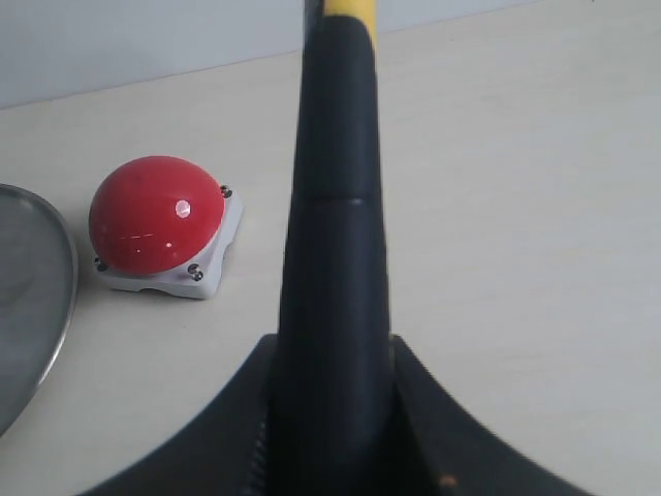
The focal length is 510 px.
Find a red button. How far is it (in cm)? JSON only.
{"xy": [158, 216], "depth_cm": 32.5}
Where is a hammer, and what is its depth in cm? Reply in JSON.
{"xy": [337, 237], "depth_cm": 9.1}
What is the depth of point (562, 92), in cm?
41.7
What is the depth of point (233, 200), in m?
0.377
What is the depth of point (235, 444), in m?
0.069
